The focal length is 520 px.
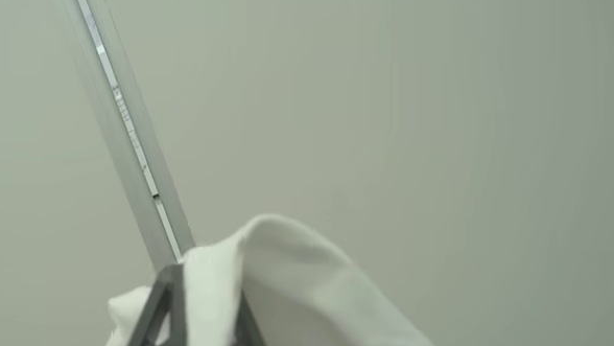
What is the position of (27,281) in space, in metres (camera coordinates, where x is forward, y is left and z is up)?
(0.629, 0.376, -0.145)

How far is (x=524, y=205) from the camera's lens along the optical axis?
60.5 centimetres

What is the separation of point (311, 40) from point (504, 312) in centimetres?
36.4

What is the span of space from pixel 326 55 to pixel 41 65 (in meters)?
0.350

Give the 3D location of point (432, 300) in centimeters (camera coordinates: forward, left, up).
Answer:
(61.0, -13.7, -14.3)

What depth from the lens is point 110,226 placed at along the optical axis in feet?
2.039

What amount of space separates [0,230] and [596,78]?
2.331 feet

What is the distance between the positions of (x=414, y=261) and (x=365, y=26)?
0.855 ft

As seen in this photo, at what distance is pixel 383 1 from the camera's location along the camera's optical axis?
0.599 meters

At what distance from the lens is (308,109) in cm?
60.6

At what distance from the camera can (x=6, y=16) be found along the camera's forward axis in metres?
0.612

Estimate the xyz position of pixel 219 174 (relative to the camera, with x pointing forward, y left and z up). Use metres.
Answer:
(0.612, 0.103, 0.000)

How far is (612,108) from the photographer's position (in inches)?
23.47

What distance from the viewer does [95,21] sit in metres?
0.606

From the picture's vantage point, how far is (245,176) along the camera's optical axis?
0.612m

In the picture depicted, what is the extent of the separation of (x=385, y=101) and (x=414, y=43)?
0.065 meters

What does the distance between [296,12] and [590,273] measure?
415mm

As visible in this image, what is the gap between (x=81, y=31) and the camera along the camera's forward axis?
60.6cm
